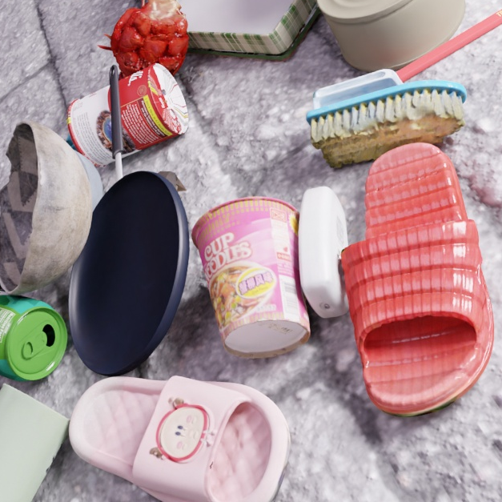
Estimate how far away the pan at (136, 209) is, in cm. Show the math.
Edge pixels: (115, 66), (103, 374)
Physical span across the line of sight ≈ 31.3 cm
Apparent span = √((115 − 103)² + (374 − 66)²) = 308 px
Focal length ≈ 730 px
Depth = focal length × physical span / apparent span = 730 × 31.3 / 308 = 74.2 cm
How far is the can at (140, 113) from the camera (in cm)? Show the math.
Edge pixels: (68, 141), (182, 92)
Physical span across the line of sight ≈ 14.6 cm
Apparent span = √((182 − 68)² + (141 − 92)²) = 124 px
Depth = focal length × physical span / apparent span = 730 × 14.6 / 124 = 86.0 cm
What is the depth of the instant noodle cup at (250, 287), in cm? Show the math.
Edge pixels: (250, 196), (250, 358)
Physical span across the line of sight ≈ 13.5 cm
Apparent span = 358 − 196 = 162 px
Depth = focal length × physical span / apparent span = 730 × 13.5 / 162 = 60.8 cm
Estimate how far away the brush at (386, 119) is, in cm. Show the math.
Edge pixels: (310, 134), (466, 93)
Physical span across the line of sight ≈ 14.6 cm
Apparent span = √((466 − 310)² + (134 − 93)²) = 161 px
Depth = focal length × physical span / apparent span = 730 × 14.6 / 161 = 66.2 cm
